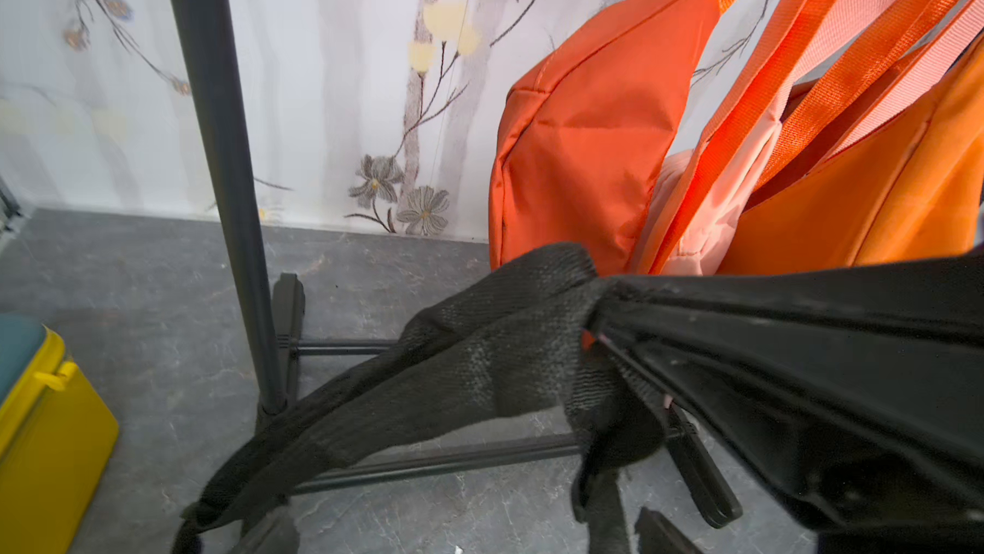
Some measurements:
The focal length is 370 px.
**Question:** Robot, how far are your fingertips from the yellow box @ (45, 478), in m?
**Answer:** 0.356

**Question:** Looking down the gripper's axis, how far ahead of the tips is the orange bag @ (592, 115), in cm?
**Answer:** 21.8

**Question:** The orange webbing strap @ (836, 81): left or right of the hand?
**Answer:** right

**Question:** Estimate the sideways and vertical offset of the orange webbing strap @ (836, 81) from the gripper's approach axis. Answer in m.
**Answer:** right by 0.275, then up by 0.113

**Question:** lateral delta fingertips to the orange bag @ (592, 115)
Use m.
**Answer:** right by 0.084

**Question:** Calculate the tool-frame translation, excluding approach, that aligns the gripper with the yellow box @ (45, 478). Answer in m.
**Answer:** left by 0.307, then down by 0.129

